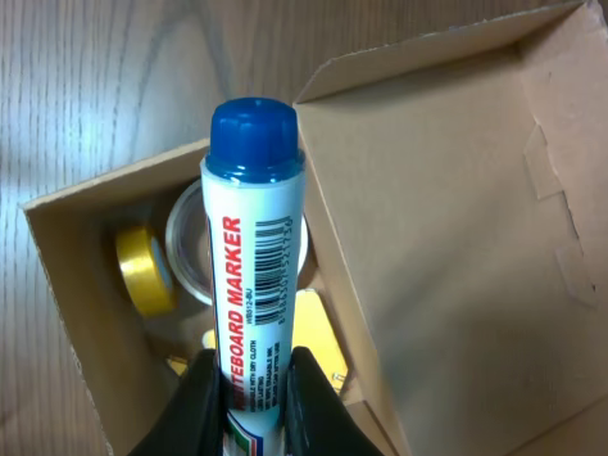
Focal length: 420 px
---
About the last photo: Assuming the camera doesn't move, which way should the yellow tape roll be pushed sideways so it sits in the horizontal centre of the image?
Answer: right
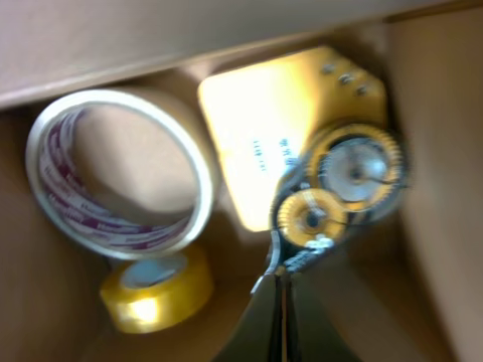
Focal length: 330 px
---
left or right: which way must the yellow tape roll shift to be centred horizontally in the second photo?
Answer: right
